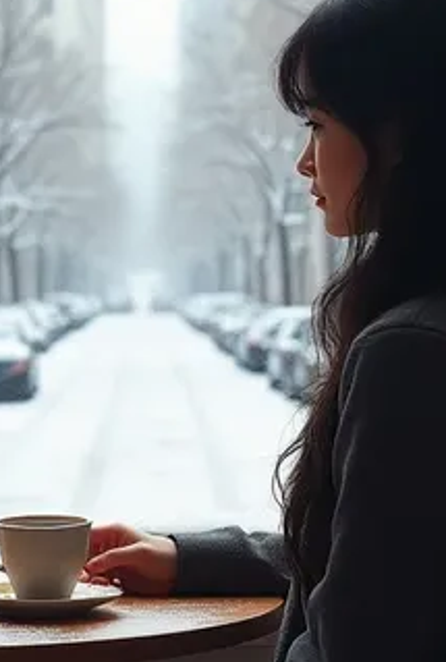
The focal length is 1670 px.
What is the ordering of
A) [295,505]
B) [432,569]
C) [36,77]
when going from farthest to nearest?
[36,77] → [295,505] → [432,569]

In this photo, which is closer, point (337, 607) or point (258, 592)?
point (337, 607)

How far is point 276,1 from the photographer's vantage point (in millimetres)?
2479

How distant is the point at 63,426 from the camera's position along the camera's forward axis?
251cm

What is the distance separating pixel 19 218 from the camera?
2475mm

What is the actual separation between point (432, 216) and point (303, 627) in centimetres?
40

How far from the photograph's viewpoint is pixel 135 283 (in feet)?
8.30

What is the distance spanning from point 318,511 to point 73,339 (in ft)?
3.52

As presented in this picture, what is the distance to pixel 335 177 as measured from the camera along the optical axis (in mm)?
1476

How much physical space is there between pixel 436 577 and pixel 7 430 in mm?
1342

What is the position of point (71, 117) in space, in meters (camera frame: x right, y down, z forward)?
(-0.23, -0.32, 2.48)

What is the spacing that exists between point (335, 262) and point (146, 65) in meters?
0.41

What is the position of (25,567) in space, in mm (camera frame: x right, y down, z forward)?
(-190, 227, 1604)

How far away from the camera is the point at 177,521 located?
2.42 m

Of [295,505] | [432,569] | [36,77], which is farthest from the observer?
[36,77]

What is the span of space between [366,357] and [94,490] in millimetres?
1227

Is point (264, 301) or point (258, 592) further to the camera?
point (264, 301)

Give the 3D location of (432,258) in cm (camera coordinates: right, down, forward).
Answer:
(18, -6, 141)

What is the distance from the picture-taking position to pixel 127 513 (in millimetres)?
2437

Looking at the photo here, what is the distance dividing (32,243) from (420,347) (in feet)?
4.21

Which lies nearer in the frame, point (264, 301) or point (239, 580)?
point (239, 580)

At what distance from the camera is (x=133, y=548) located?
5.80 ft

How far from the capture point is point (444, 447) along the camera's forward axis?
4.12 feet
